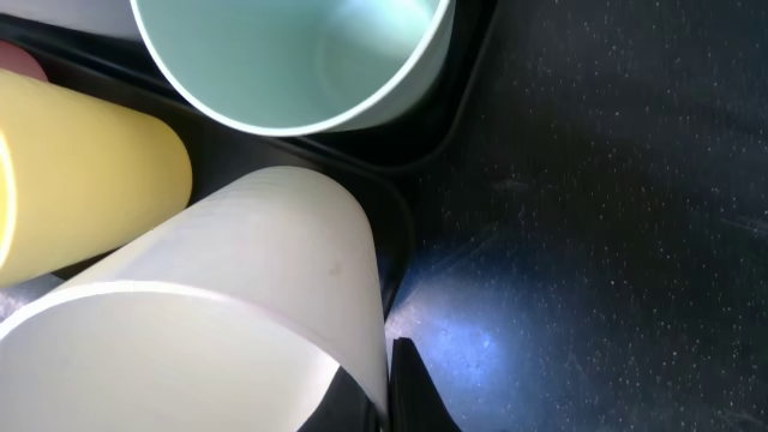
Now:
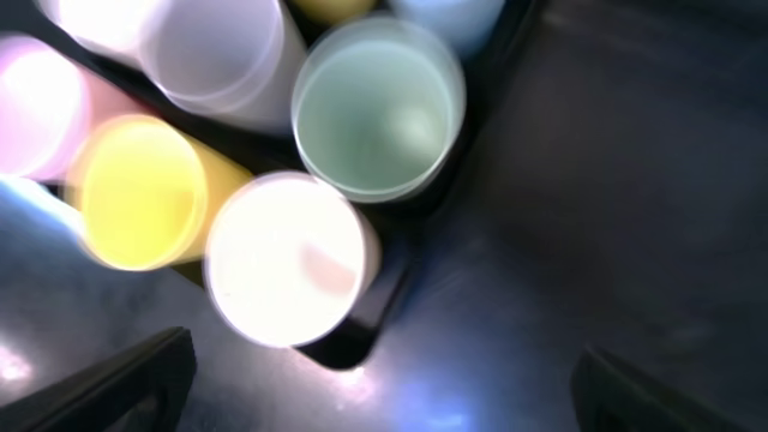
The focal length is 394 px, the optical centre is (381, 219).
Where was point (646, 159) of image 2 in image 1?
out of view
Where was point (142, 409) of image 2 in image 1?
on the gripper
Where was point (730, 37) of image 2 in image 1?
out of view
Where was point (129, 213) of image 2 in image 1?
out of view
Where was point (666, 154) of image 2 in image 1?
out of view
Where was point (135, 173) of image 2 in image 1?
out of view
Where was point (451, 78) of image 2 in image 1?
out of view
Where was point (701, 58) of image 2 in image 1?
out of view
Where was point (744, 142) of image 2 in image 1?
out of view
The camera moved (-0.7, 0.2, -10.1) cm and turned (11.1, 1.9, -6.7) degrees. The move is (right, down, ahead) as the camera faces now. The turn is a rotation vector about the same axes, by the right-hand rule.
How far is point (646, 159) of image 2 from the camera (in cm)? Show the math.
In image 1: out of view, so can't triangulate
Estimated depth ≈ 24.7 cm
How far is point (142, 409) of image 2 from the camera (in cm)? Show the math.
In image 1: it moves with the camera, so can't triangulate
Estimated depth ≈ 7.8 cm
